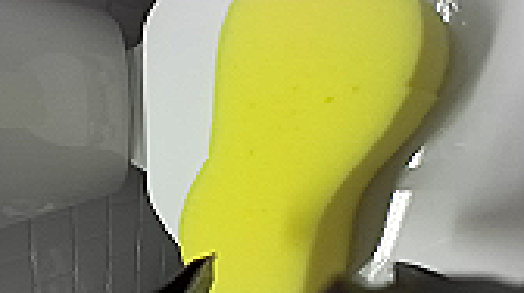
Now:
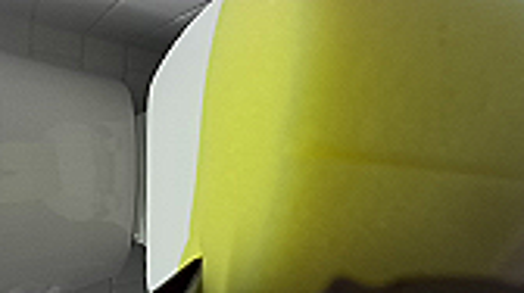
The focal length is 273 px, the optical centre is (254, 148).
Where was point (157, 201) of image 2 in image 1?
[149, 130]
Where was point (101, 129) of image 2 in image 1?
[93, 62]
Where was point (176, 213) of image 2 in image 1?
[167, 140]
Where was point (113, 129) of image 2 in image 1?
[104, 62]
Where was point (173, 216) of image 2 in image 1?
[164, 143]
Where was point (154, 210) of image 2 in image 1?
[147, 138]
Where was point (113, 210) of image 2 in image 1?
[110, 137]
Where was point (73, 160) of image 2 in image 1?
[69, 90]
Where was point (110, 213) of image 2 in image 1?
[107, 140]
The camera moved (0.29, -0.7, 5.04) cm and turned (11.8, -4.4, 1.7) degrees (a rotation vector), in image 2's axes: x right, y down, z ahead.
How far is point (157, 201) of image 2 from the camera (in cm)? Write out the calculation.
Same point in image 1: (149, 130)
Lens distortion: small
With the camera's turn undone = (149, 130) rotated by (-11.8, 4.4, -1.7) degrees = (172, 189)
Parallax in x = 172 - 157 = 15 px
Pixels from centre = 172 - 254 = -82 px
Depth = (focal length · move right - pixels from centre · move ahead) / parallax = (273 · 0.29 - (-82) · 5.04) / 15 = (79.17 - (-413.28)) / 15 = 492.45 / 15 = 32.8 cm
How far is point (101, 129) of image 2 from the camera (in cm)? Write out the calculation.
Same point in image 1: (93, 62)
Lens distortion: small
With the camera's turn undone = (93, 62) rotated by (-11.8, 4.4, -1.7) degrees = (124, 127)
Parallax in x = 124 - 101 = 23 px
Pixels from centre = 124 - 254 = -130 px
Depth = (focal length · move right - pixels from centre · move ahead) / parallax = (273 · 0.29 - (-130) · 5.04) / 23 = (79.17 - (-655.2)) / 23 = 734.37 / 23 = 31.9 cm
